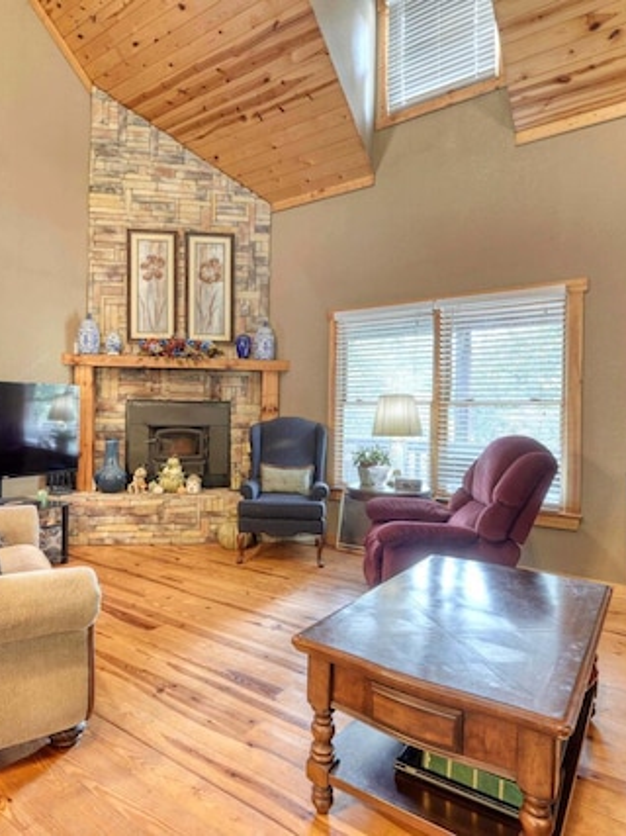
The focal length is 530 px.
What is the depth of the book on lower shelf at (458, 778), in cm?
152.7
